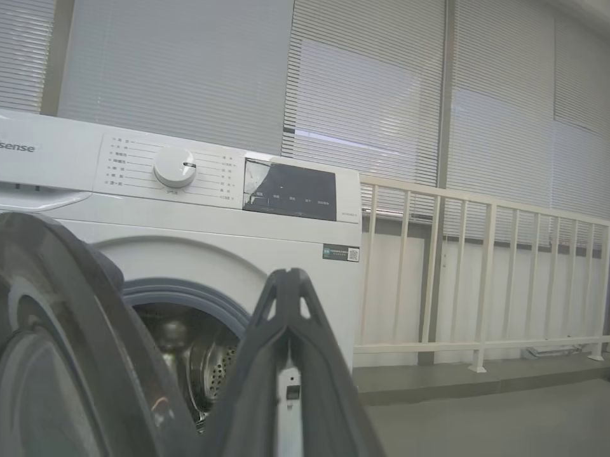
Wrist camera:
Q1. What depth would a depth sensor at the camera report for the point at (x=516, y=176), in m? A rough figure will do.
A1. 1.7 m

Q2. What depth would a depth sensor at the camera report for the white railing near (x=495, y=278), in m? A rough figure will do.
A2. 1.5 m

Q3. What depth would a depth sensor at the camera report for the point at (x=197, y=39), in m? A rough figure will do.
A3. 1.2 m

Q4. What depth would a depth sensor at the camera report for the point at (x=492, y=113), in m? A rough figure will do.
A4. 1.6 m

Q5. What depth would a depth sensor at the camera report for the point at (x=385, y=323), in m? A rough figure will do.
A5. 1.4 m

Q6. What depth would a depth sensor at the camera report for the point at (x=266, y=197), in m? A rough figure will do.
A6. 0.4 m

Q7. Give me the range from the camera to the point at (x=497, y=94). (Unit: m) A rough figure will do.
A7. 1.6 m

